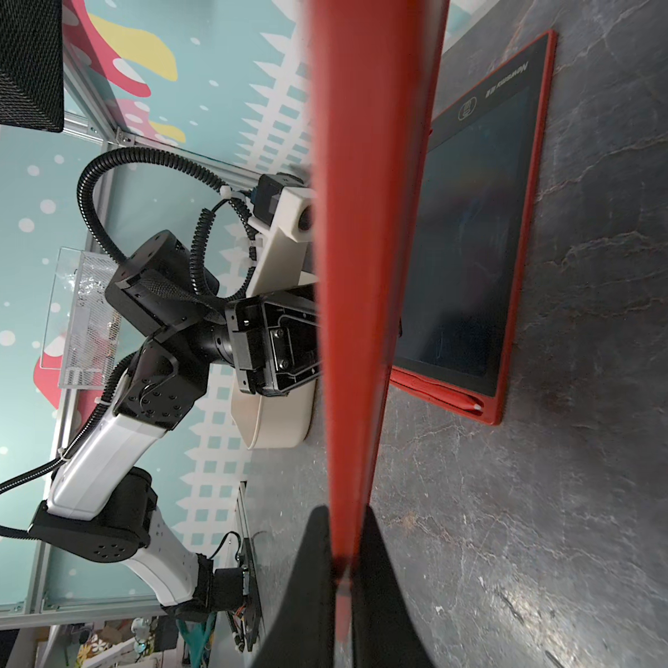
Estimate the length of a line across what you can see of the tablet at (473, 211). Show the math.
True span ≈ 22.4 cm
Opposite edges: (444, 406), (495, 70)
Apparent span = √((495 - 444)² + (406 - 70)²) = 340 px
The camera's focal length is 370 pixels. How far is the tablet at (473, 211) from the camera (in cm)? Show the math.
Distance from the camera = focal length × true span / apparent span = 370 × 22.4 / 340 = 24.4 cm
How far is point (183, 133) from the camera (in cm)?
78.0
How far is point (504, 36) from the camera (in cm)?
26.6
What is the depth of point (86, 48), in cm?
55.3
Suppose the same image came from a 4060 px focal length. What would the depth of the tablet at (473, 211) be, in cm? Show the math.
Distance from the camera = focal length × true span / apparent span = 4060 × 22.4 / 340 = 267.5 cm
